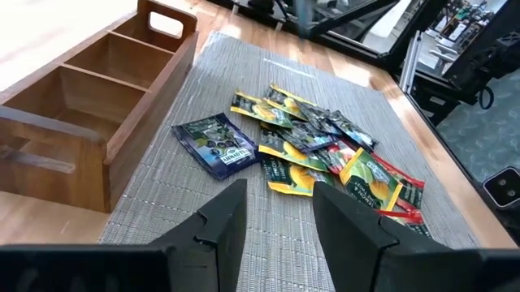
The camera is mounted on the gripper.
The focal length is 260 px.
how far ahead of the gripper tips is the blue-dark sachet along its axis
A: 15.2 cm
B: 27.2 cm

A

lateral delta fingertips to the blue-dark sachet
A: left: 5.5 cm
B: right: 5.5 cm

A

